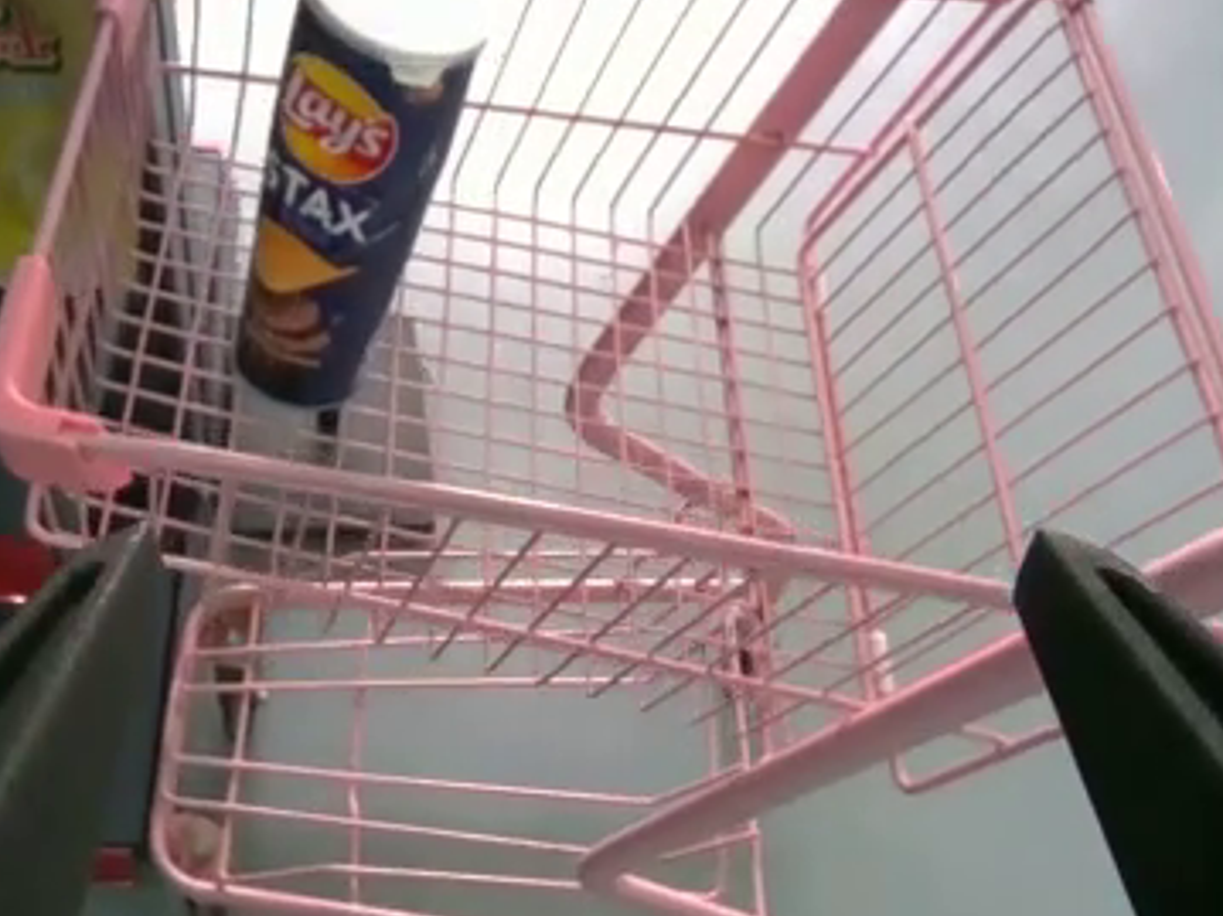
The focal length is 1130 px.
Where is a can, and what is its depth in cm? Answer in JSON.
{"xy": [386, 42], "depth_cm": 37.9}
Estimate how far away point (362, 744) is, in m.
1.114
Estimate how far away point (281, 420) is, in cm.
55.8
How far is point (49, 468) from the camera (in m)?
0.384
